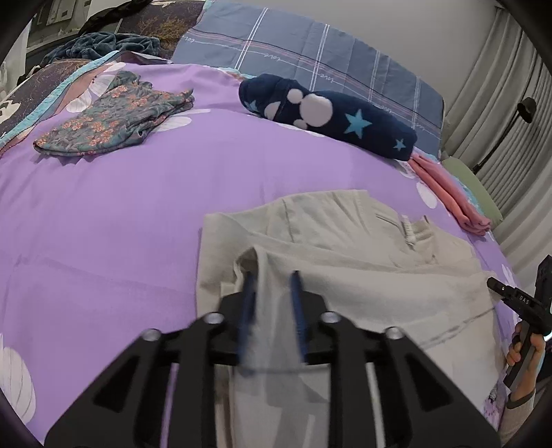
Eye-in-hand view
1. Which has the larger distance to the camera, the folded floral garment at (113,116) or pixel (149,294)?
the folded floral garment at (113,116)
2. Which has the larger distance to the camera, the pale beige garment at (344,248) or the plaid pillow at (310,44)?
the plaid pillow
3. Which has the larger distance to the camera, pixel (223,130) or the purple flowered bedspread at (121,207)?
pixel (223,130)
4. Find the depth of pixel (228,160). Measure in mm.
roughly 212 millimeters
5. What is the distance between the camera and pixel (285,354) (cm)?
roughly 10.0 centimeters
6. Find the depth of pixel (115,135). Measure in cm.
roughly 19.0 centimeters
